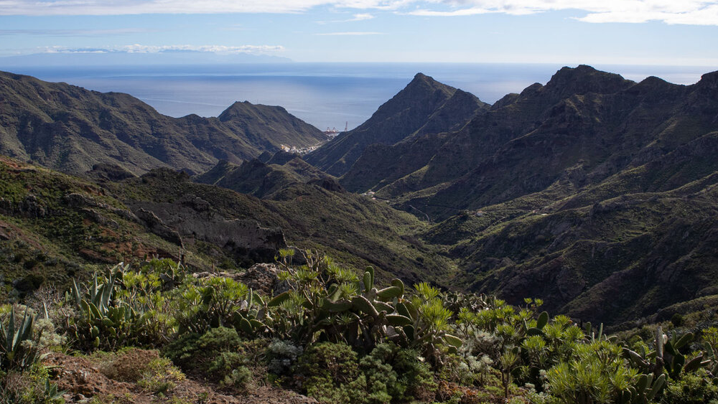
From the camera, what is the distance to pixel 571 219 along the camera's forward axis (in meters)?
74.7

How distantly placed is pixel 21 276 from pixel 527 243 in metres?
66.8

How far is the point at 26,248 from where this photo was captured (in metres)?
29.7

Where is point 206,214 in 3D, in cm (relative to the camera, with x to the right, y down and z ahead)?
(-1550, 123, 5148)

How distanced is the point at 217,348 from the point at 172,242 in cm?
3479

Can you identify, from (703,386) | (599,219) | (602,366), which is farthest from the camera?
(599,219)

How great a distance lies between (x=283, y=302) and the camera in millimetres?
9387

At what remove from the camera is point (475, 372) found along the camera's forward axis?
921 centimetres

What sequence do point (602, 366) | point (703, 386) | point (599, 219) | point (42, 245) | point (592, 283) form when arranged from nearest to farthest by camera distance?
point (602, 366) < point (703, 386) < point (42, 245) < point (592, 283) < point (599, 219)

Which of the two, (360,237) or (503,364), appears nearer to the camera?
(503,364)

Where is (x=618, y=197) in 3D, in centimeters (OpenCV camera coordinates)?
(3883, -67, 7642)

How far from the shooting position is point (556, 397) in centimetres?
724

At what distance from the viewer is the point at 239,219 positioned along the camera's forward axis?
2027 inches

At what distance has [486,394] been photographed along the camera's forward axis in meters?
8.16

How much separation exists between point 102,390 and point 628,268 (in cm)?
5979

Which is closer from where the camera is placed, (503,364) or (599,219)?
(503,364)

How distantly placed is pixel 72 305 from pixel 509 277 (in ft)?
207

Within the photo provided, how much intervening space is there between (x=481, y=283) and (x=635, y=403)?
67023 millimetres

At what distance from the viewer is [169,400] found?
285 inches

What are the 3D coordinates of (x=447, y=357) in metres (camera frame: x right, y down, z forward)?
(1.62, 2.84, 9.38)

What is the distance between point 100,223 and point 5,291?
572 inches

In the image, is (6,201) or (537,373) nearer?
(537,373)

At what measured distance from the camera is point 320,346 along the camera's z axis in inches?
343
